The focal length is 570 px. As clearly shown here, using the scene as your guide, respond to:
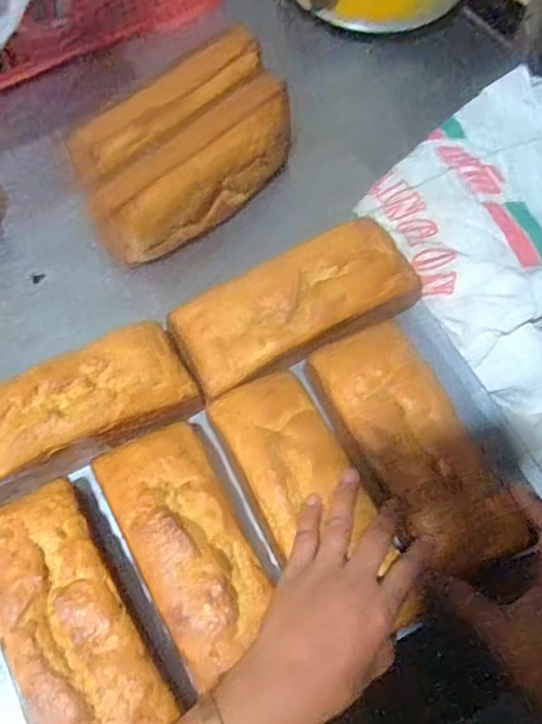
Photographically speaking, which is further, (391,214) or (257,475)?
(391,214)

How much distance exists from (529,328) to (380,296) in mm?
146

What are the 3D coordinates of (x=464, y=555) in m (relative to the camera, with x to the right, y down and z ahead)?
(0.136, 0.137, 0.391)

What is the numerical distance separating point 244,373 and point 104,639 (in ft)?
0.73

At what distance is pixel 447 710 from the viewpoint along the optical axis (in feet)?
1.17

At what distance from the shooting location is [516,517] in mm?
401

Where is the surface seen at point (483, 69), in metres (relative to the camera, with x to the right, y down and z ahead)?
(0.258, -0.352, 0.752)

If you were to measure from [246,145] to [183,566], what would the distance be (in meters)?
0.38

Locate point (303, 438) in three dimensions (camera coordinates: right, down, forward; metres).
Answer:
(0.024, 0.059, 0.427)

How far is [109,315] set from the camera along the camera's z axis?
21.65 inches

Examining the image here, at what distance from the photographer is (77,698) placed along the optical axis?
0.34m

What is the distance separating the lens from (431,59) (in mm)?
747

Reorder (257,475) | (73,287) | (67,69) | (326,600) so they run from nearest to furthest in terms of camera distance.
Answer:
(326,600) < (257,475) < (73,287) < (67,69)

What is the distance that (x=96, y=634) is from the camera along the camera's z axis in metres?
0.35

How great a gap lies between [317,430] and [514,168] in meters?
0.39

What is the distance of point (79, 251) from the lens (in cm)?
57.8

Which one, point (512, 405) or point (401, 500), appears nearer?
point (401, 500)

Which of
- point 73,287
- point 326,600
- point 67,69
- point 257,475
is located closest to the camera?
point 326,600

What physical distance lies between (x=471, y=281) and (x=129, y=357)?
0.32 metres

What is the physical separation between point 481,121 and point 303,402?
1.344 ft

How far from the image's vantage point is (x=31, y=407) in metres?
0.42

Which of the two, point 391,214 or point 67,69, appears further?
point 67,69

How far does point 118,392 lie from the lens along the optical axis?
42.3 cm
